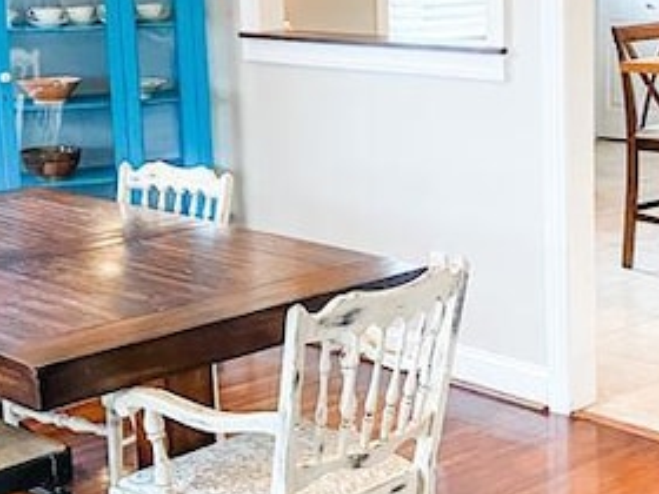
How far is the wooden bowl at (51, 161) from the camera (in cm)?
529.7
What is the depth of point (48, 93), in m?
5.23
